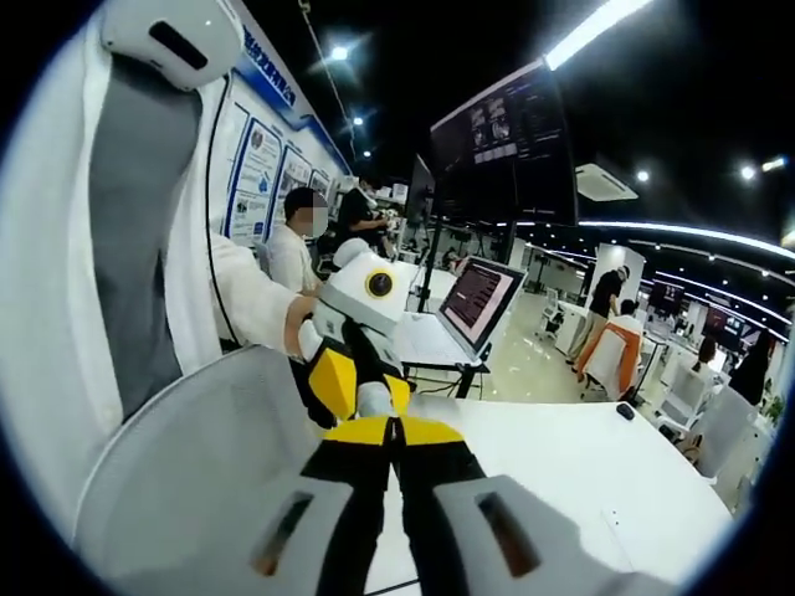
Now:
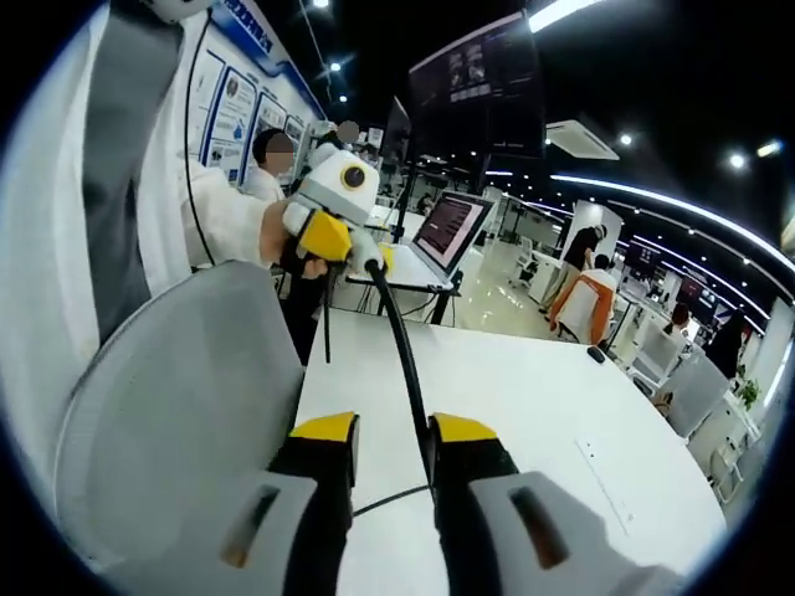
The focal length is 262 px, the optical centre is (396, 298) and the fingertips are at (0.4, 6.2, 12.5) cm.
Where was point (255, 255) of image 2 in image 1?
[280, 346]
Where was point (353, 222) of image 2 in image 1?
[378, 332]
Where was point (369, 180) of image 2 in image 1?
[396, 285]
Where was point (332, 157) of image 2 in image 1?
[356, 259]
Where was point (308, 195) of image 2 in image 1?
[329, 303]
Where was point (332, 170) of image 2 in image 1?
[355, 277]
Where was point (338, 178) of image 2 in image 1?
[362, 285]
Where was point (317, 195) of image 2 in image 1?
[339, 304]
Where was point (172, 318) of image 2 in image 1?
[194, 400]
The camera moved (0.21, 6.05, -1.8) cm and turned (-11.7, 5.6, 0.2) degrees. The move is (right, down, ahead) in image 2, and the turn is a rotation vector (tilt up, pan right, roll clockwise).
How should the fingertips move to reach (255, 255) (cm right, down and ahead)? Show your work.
Match in image 1: (280, 346)
Lens distortion: too large to triangulate
Depth ≈ 28.4 cm
Right of the camera ≈ -17.3 cm
Down from the camera ≈ -5.3 cm
From the fingertips = (right, down, depth) − fingertips = (-17.3, -5.3, 28.4) − (0.4, 6.2, 12.5) = (-17.7, -11.5, 15.9) cm
Between the fingers? no
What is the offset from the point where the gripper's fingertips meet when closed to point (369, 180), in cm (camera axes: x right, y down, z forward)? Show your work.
Match in image 1: (396, 285)
Lens distortion: too large to triangulate
Depth ≈ 24.9 cm
Right of the camera ≈ -2.8 cm
Down from the camera ≈ -12.1 cm
From the fingertips = (right, down, depth) − fingertips = (-2.8, -12.1, 24.9) − (0.4, 6.2, 12.5) = (-3.2, -18.3, 12.4) cm
Between the fingers? no
